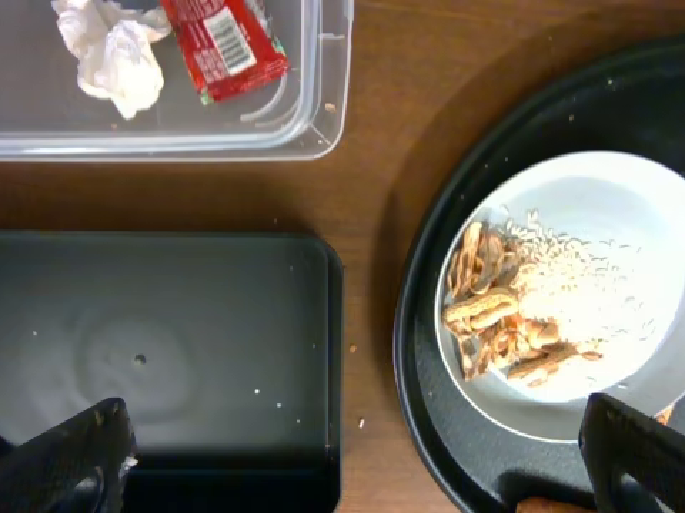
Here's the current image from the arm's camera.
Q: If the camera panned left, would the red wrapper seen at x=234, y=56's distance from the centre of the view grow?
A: No.
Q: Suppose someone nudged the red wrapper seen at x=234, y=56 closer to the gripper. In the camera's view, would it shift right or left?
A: Right.
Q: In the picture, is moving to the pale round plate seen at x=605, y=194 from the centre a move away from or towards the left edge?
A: Away from.
